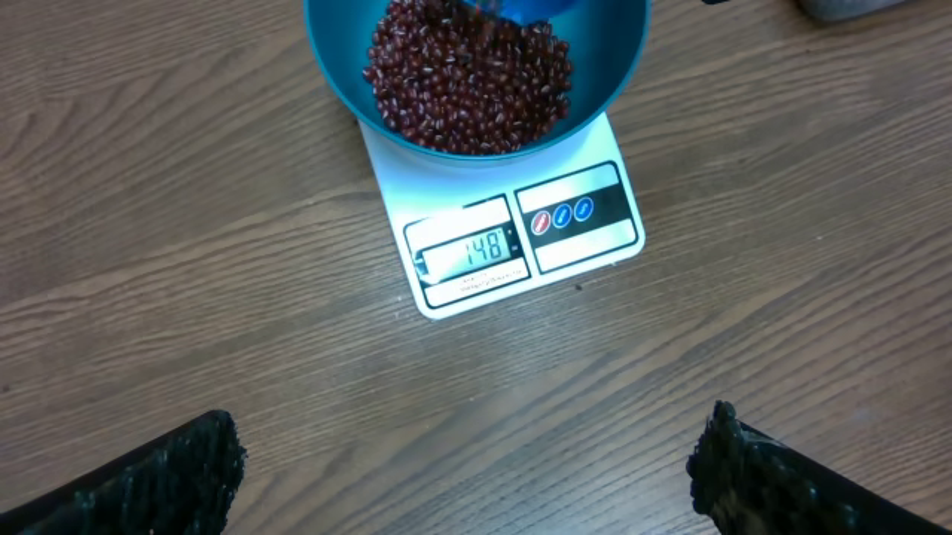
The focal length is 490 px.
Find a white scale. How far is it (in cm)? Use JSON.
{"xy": [507, 225], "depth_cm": 30.3}
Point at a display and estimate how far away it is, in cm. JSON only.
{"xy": [470, 253], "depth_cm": 30.3}
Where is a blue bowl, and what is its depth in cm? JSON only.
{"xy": [603, 27], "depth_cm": 27.3}
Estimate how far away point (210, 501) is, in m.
0.086
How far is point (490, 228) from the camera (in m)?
0.303
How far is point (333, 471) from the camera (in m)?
0.305
